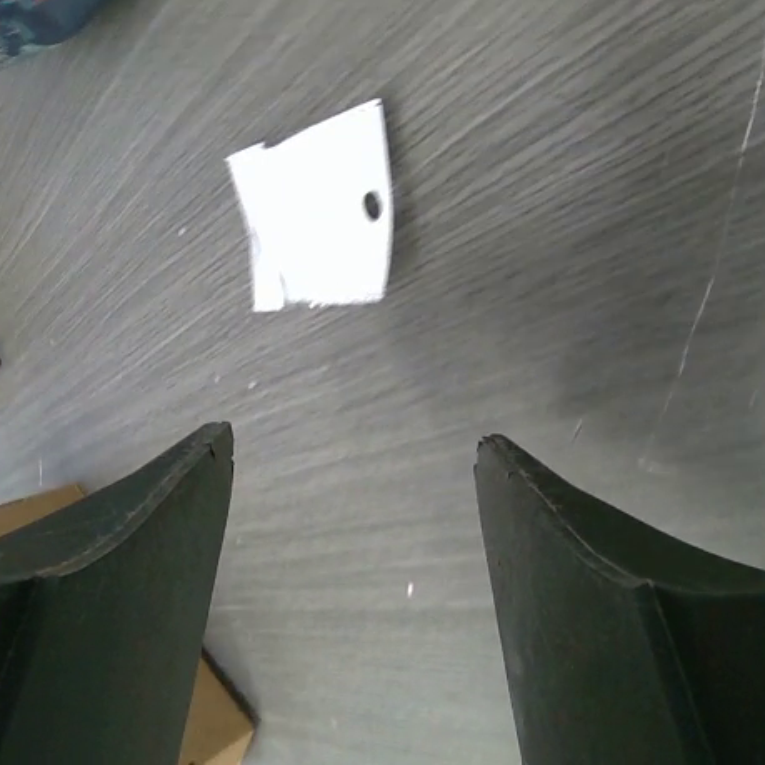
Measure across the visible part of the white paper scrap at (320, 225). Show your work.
True size: about 5.0 cm
Edges: (304, 130), (335, 304)
Size in the image = sqrt((335 - 304)^2 + (304 - 130)^2) = 177 px
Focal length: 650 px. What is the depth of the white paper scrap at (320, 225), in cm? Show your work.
Depth = focal length * true size / size in the image = 650 * 5.0 / 177 = 18.4 cm
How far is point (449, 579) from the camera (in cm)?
19.6
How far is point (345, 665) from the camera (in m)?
0.24
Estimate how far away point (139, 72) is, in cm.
23.9
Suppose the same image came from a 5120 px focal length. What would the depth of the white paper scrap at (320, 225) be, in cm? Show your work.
Depth = focal length * true size / size in the image = 5120 * 5.0 / 177 = 144.6 cm
